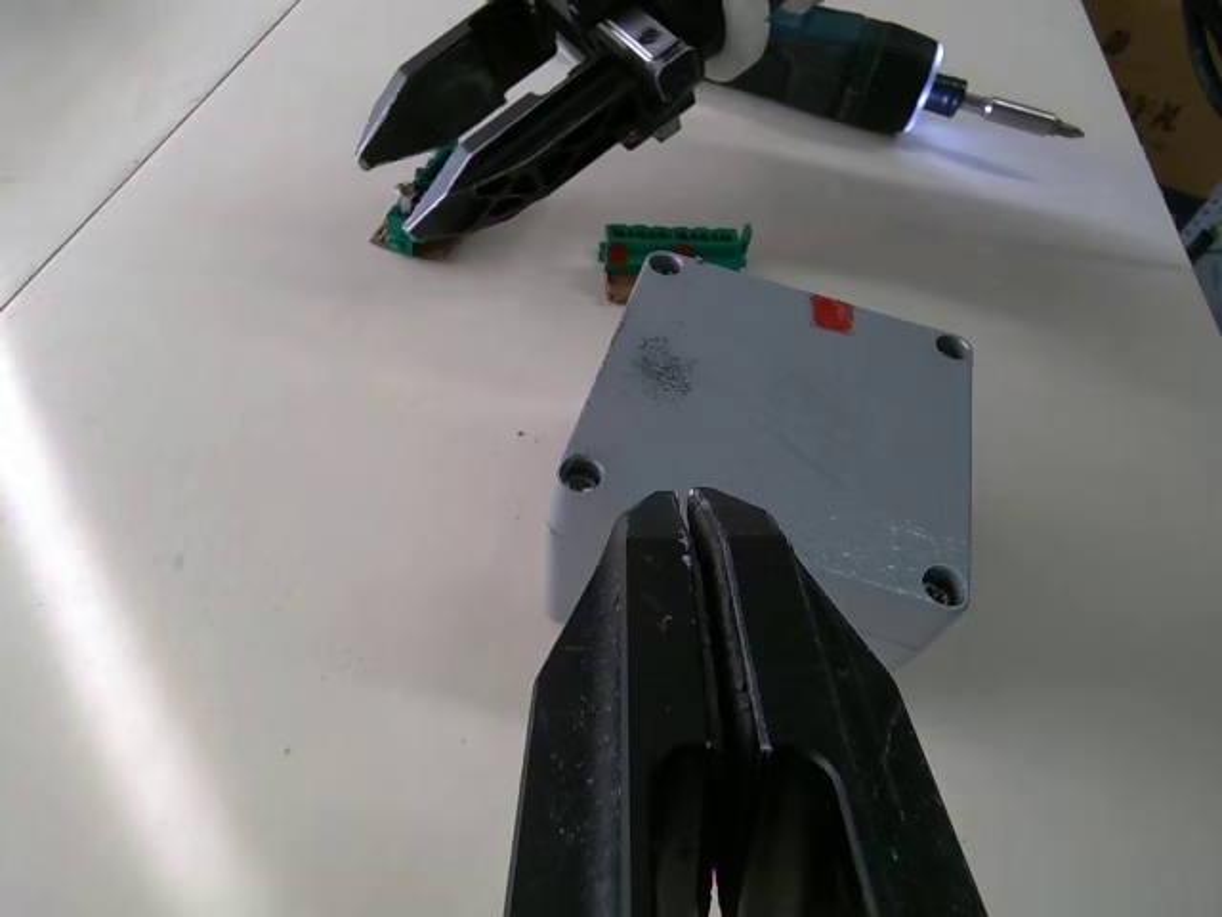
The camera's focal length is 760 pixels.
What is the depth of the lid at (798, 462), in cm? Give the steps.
Real size ≈ 7.8 cm
Endpoints: (572, 432), (970, 485)
Size in pixels = √((970 - 572)² + (485 - 432)²) = 402 px
Depth = focal length · real size / size in pixels = 760 · 7.8 / 402 = 14.7 cm
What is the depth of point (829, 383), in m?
0.160
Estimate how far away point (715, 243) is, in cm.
23.7
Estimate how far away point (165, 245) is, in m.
0.245
